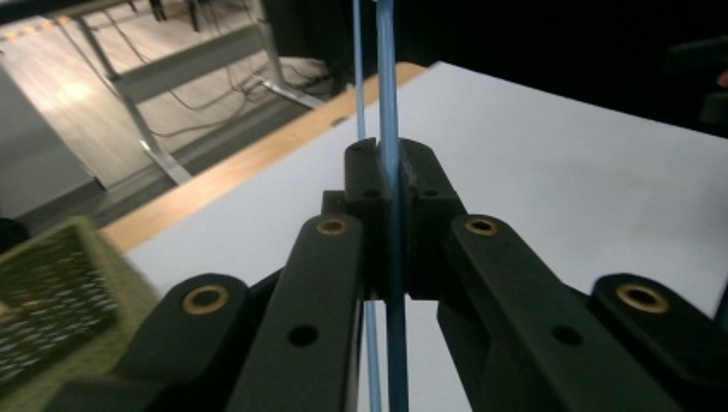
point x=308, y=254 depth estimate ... 7.0 centimetres
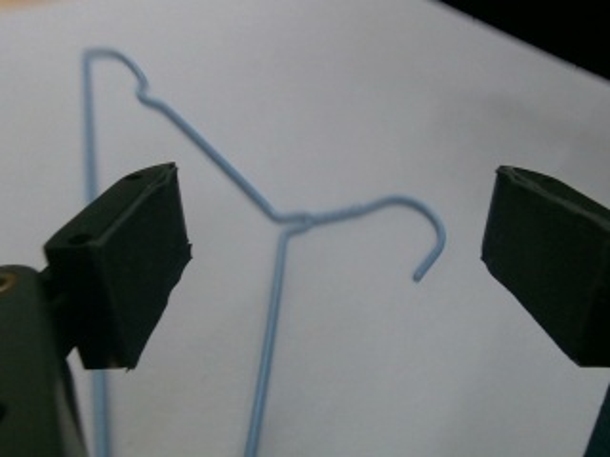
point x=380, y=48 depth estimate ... 39.9 centimetres
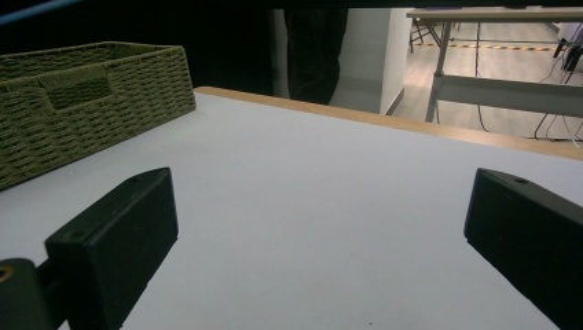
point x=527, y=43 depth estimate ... 369.6 centimetres
